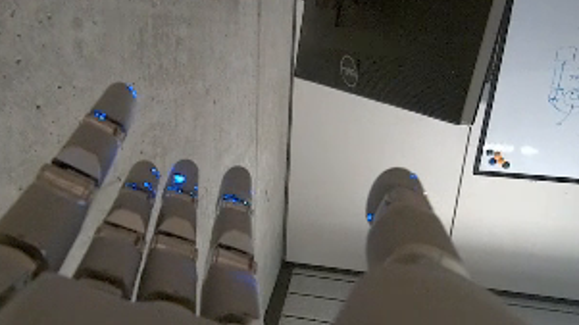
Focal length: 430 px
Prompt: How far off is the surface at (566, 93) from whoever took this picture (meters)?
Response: 1.795 meters

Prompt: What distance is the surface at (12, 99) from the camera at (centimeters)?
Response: 40.1 centimeters

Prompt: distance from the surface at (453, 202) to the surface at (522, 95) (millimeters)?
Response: 584 millimeters

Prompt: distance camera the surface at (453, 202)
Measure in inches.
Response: 86.6 inches

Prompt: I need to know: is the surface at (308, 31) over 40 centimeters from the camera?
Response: yep

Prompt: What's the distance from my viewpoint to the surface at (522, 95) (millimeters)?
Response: 1826 millimeters

